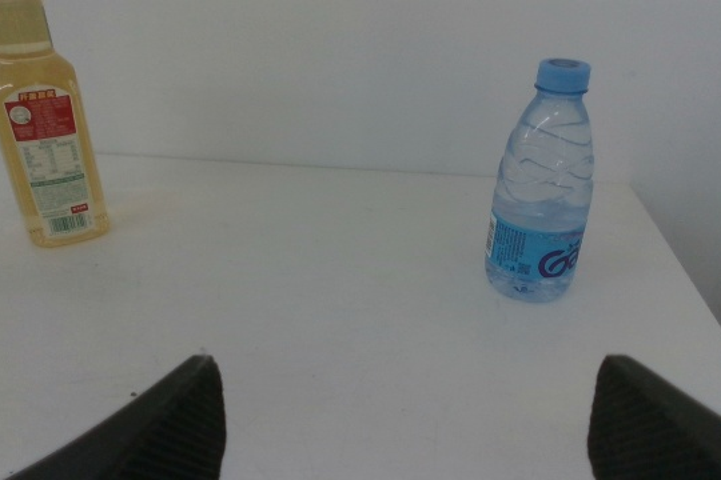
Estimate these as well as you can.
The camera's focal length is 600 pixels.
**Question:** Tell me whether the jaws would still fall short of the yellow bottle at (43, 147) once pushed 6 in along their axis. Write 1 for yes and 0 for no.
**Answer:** 1

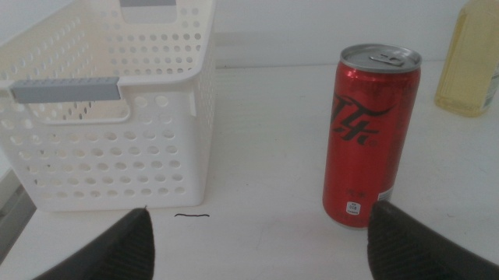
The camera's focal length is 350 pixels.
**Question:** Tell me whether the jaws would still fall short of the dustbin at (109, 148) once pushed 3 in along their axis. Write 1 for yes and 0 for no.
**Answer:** 1

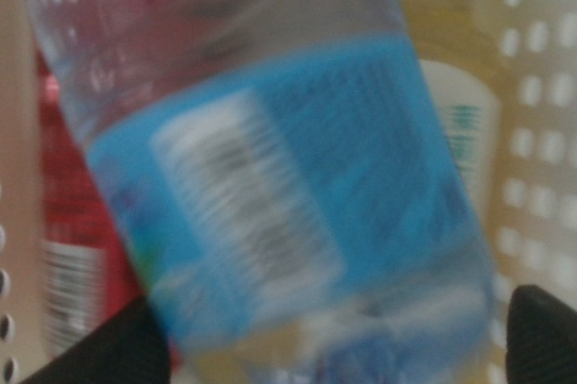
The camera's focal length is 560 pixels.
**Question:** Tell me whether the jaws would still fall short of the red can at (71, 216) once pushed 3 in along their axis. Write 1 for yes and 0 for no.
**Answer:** 0

